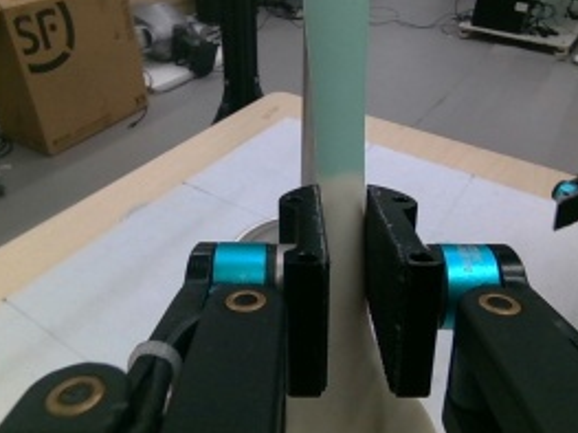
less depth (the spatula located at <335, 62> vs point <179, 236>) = spatula located at <335, 62>
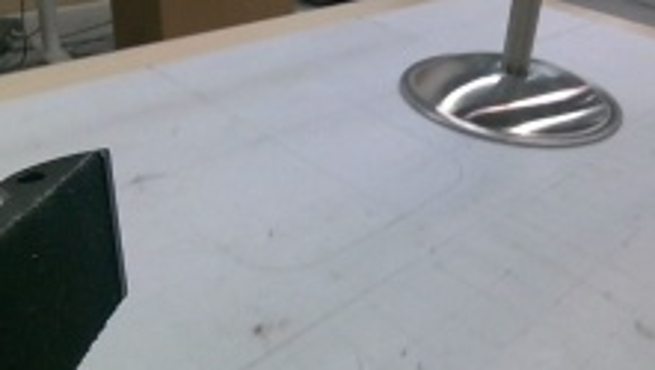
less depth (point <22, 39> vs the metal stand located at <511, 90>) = metal stand located at <511, 90>
